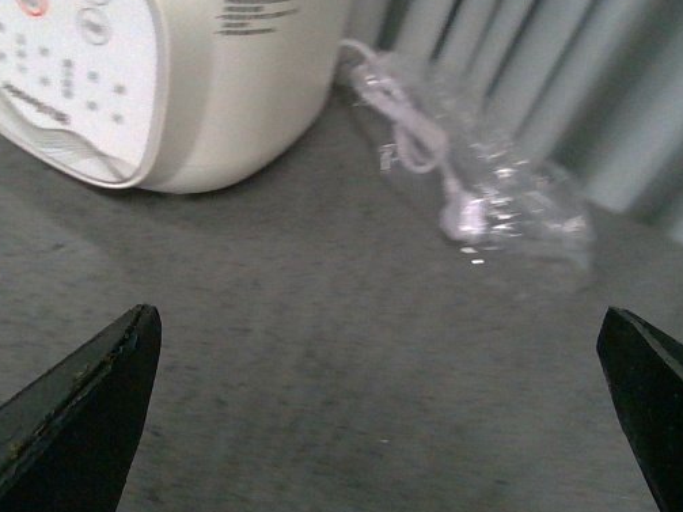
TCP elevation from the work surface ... 6.0 inches
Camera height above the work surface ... 8.9 inches
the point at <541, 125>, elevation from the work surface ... 1.9 inches
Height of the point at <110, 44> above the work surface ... 4.3 inches
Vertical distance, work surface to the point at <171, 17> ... 5.2 inches
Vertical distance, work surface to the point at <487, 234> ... 0.8 inches
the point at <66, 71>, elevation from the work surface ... 3.3 inches
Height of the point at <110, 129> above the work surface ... 2.5 inches
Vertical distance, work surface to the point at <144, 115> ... 3.2 inches
